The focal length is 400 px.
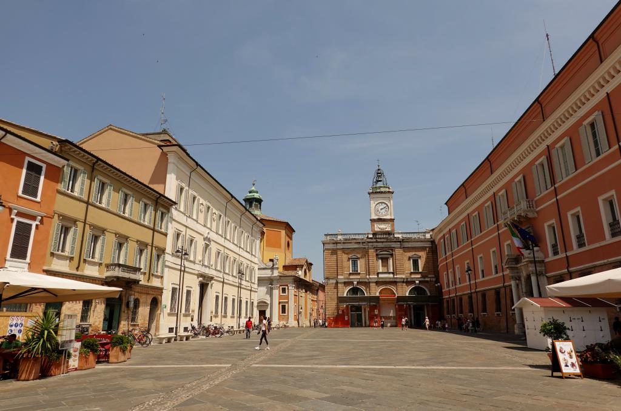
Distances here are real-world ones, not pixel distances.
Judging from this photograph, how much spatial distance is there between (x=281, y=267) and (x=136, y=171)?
37.4m

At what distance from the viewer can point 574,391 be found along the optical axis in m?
8.40

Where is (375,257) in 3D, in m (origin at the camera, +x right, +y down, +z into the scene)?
(9.05, 7.26, 56.38)

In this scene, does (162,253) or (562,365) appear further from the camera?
(162,253)

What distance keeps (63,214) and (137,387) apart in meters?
12.1

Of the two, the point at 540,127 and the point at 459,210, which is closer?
the point at 540,127

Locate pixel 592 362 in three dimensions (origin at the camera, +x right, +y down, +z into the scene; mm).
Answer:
(7060, 3944, 10086)

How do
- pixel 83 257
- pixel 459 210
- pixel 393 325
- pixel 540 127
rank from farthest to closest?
pixel 393 325 > pixel 459 210 > pixel 540 127 > pixel 83 257

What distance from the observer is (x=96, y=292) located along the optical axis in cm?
1227

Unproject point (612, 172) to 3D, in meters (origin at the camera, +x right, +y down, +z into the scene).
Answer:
(13.35, -1.46, 17.77)

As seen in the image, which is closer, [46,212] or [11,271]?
[11,271]

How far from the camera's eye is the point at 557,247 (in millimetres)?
23281

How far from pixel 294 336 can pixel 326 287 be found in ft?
78.6

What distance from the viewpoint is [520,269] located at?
2697 cm

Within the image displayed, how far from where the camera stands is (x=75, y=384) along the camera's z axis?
9.66 metres

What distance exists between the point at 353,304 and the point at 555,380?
44.9 m

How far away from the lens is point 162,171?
27.4 metres

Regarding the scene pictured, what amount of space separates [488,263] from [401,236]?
2360 centimetres

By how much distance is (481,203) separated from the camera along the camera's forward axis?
35.3m

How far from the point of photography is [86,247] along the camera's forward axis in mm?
19500

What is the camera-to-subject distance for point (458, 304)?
143ft

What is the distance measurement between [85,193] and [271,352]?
11859mm

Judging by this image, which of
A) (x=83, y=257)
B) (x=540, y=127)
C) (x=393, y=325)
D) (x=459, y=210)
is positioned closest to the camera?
(x=83, y=257)
